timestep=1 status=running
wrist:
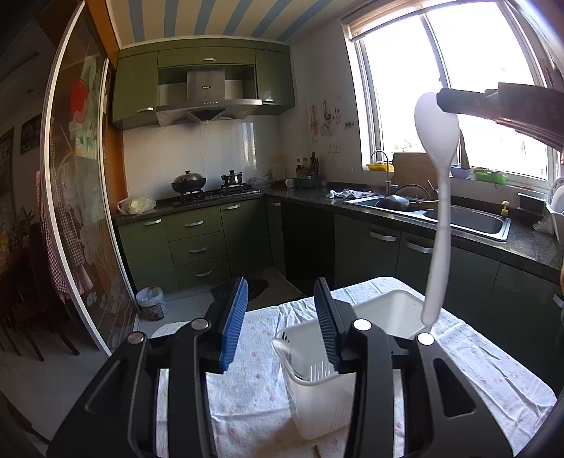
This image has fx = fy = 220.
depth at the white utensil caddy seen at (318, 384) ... 0.1 m
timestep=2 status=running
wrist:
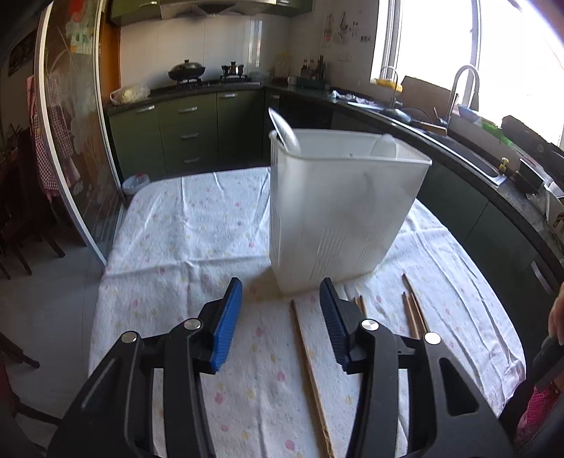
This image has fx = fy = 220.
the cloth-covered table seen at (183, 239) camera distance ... 0.3 m
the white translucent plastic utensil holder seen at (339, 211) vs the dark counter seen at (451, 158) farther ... the dark counter
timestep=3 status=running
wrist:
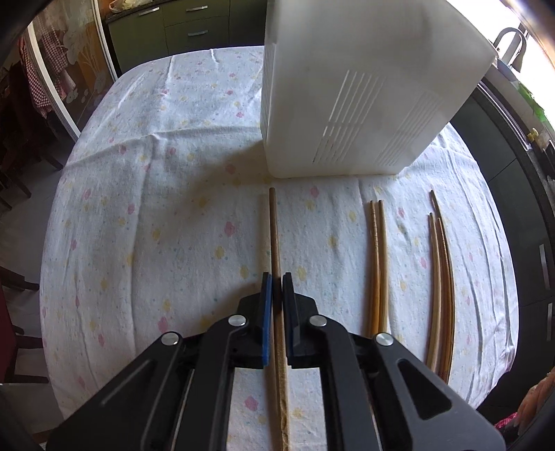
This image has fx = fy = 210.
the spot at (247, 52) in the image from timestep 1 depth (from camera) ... 1.6 m
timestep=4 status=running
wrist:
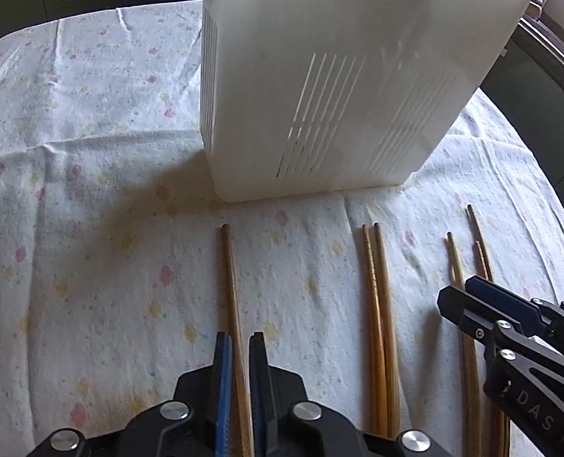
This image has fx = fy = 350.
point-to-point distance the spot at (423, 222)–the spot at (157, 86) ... 0.2 m
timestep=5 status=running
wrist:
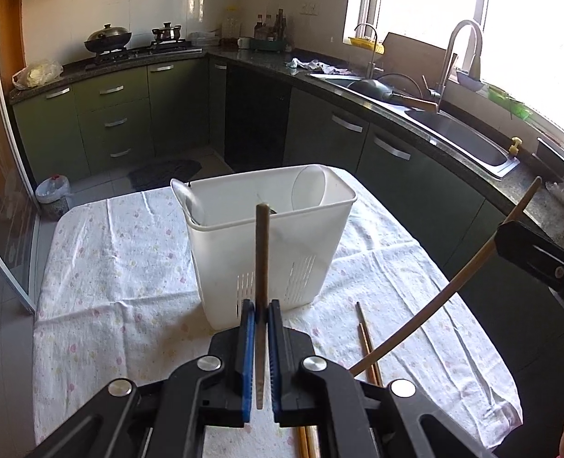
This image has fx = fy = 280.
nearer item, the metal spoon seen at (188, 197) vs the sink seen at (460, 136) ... the metal spoon
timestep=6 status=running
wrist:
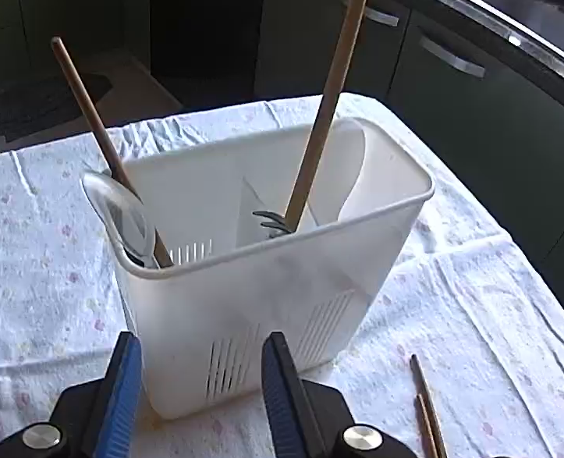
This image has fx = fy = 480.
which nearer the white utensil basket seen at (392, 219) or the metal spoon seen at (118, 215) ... the metal spoon
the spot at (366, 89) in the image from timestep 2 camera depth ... 1.3 m
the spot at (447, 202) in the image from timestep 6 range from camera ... 0.5 m
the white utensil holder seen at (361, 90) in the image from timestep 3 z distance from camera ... 0.1 m
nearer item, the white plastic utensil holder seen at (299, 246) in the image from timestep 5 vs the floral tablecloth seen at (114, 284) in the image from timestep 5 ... the white plastic utensil holder
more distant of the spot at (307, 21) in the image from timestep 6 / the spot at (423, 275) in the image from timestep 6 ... the spot at (307, 21) in the image from timestep 6
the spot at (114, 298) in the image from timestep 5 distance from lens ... 0.3 m
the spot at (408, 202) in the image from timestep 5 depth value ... 0.8 m
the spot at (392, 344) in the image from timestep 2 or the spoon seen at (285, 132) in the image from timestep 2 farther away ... the spoon seen at (285, 132) in the image from timestep 2
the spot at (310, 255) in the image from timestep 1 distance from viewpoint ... 1.4 m
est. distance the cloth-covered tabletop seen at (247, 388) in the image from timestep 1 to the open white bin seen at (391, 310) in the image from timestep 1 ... 0.2 m
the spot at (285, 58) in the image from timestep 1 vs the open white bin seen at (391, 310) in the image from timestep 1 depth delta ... 1.6 m
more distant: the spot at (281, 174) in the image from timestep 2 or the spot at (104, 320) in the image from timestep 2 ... the spot at (104, 320) in the image from timestep 2
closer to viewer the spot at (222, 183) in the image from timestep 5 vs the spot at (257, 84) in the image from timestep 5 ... the spot at (222, 183) in the image from timestep 5
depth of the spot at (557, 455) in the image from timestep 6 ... 0.3 m
